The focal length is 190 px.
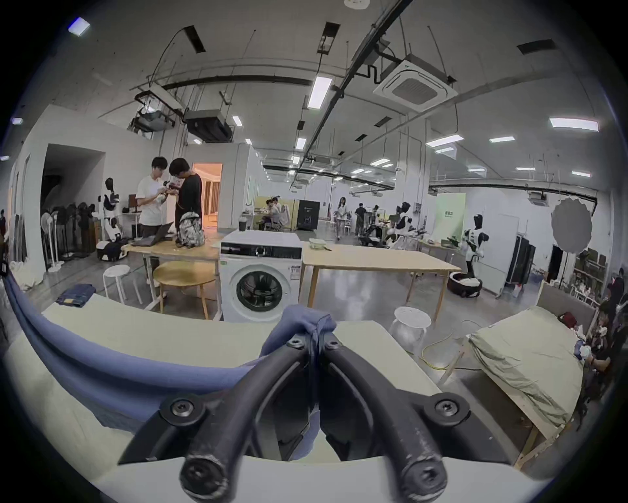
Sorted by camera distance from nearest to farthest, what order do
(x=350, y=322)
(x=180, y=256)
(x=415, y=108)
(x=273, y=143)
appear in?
(x=350, y=322) < (x=180, y=256) < (x=415, y=108) < (x=273, y=143)

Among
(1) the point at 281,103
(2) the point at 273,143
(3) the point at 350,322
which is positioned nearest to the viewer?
(3) the point at 350,322

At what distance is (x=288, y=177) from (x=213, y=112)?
463.4 cm

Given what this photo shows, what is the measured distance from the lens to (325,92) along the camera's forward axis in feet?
8.900

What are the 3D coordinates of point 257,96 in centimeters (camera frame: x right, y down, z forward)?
(-203.5, -560.7, 498.5)

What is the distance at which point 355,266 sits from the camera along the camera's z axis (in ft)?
4.530

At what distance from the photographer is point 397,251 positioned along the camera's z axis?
2.161 m

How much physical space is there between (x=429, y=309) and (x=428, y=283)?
1.333 metres

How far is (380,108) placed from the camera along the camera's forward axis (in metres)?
5.177

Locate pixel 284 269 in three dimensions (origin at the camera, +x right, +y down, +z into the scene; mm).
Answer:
(-209, 124, 1304)

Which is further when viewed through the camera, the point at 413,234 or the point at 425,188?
the point at 425,188

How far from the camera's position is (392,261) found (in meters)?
1.685

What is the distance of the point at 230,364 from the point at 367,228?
21.776 ft

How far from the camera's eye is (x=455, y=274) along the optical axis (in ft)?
9.822

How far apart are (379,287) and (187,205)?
3.148 meters

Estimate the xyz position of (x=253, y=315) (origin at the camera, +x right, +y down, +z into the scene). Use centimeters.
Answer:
(-47.3, 50.5, 135.8)

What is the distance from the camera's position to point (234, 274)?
1.251 m

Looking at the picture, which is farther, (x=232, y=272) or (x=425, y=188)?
(x=425, y=188)

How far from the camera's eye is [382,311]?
2312 millimetres

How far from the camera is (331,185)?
795.4cm

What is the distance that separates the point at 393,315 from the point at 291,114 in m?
8.162

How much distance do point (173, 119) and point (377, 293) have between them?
7149mm

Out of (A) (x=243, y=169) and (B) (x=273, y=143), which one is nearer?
(A) (x=243, y=169)
